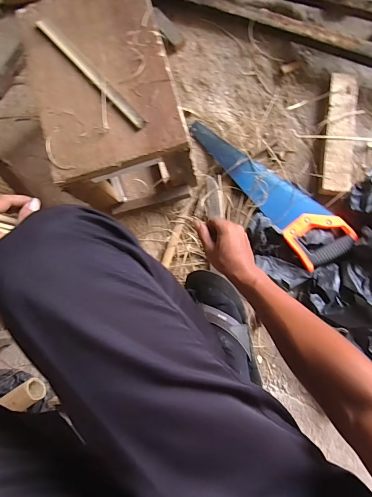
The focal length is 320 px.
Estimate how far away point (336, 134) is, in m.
0.673
